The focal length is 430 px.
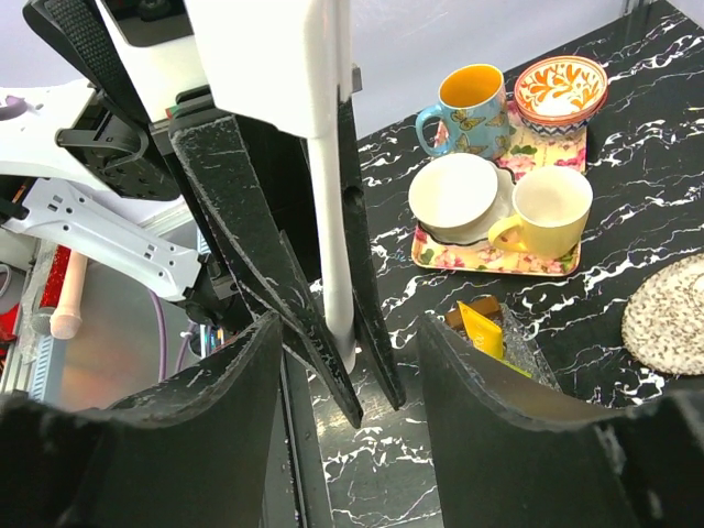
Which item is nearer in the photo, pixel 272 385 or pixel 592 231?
pixel 272 385

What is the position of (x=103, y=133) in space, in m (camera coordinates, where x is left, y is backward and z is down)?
(0.153, -0.258, -0.082)

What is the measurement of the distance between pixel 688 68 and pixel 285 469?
0.777m

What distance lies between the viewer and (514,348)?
0.448 m

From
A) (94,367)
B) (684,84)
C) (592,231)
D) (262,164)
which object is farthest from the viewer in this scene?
(94,367)

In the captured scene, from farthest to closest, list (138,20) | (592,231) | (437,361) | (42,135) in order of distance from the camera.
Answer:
(592,231) > (42,135) > (138,20) > (437,361)

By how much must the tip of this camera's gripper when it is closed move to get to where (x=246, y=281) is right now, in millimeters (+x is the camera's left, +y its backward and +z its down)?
(44, -32, -14)

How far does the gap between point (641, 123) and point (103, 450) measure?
2.364ft

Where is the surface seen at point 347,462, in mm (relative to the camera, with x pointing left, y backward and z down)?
(11, -523, 236)

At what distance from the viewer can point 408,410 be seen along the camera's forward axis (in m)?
0.525

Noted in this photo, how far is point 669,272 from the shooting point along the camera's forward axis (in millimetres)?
478

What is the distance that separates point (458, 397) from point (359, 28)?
2.257 feet

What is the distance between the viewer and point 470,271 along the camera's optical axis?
22.53 inches

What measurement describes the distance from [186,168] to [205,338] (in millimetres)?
598

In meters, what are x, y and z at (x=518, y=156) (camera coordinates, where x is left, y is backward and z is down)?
(-0.238, -0.629, -0.164)

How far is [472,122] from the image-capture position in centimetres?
57.1

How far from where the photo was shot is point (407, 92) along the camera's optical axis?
2.493 ft

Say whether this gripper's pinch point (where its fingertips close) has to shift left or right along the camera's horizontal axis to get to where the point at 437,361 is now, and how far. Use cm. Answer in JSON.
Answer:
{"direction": "right", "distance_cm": 2.2}

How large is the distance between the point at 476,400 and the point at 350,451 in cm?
49.5

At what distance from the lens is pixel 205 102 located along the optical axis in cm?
14.3

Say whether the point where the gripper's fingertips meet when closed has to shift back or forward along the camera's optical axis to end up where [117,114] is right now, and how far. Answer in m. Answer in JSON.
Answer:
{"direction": "forward", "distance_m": 0.088}

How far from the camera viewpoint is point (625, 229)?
1.741ft

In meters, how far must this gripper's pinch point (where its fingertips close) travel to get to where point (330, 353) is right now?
0.014

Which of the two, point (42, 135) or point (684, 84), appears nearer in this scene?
point (42, 135)

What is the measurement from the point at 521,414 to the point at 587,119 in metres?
0.614

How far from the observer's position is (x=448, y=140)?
0.641 m
